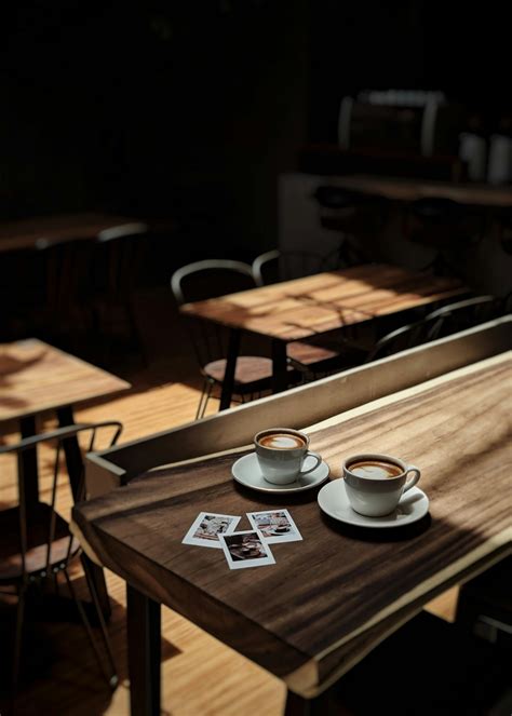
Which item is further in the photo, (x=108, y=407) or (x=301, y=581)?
(x=108, y=407)

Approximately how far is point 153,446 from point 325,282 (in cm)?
266

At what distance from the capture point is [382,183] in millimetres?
6828

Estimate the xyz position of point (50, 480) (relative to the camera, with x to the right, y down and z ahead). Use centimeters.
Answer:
(-89, 53, 385)

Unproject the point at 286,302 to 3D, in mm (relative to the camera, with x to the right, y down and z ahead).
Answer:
(141, -252, 4055)

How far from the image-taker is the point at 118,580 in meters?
3.12

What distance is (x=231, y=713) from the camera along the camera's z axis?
2.40 metres

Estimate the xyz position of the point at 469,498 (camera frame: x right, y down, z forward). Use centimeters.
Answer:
(43, 28, 177)

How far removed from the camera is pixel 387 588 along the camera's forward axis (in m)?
1.46

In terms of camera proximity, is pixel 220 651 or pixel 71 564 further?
pixel 71 564

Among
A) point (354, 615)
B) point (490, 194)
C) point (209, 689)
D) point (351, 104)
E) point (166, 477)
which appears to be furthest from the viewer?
point (351, 104)

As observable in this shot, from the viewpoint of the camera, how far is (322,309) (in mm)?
3936

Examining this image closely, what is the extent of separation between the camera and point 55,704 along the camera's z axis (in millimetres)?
2488

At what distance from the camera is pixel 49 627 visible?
2855mm

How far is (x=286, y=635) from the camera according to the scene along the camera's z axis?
1351mm

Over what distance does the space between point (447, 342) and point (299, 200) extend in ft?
16.2

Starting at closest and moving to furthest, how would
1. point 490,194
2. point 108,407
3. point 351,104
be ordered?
point 108,407, point 490,194, point 351,104

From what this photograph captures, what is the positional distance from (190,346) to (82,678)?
11.7 ft

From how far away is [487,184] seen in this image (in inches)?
265

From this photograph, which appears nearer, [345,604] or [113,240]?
[345,604]

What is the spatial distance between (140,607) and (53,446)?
2.58 metres

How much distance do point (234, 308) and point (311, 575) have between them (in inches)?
99.2

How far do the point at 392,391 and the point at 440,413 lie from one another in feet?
0.77
